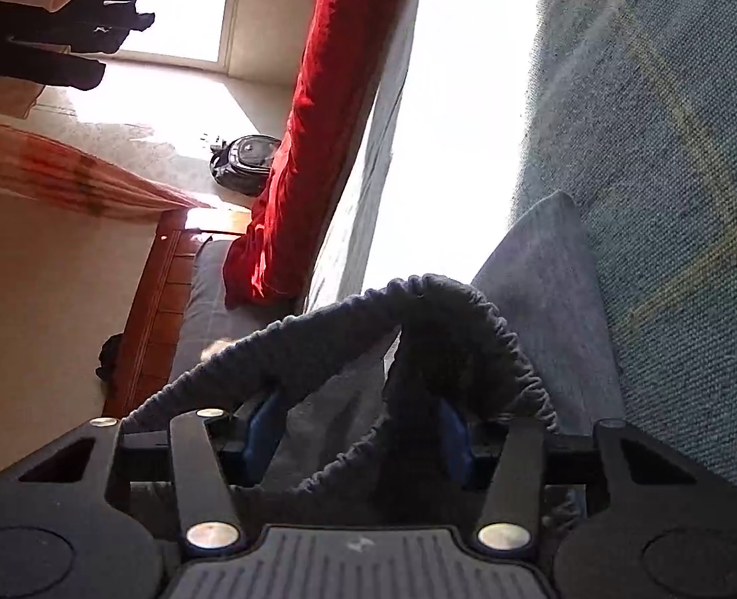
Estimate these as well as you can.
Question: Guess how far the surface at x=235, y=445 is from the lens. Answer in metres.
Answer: It's about 0.097 m away.

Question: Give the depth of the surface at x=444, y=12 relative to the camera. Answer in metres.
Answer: Roughly 0.370 m.

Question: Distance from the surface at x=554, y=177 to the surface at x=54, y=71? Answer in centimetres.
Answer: It comes to 192.3 cm.

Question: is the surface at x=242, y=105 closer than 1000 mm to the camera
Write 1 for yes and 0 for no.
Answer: 0

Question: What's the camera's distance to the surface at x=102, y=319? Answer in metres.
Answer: Roughly 1.597 m.

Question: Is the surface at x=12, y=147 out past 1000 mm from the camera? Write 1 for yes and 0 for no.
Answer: 1

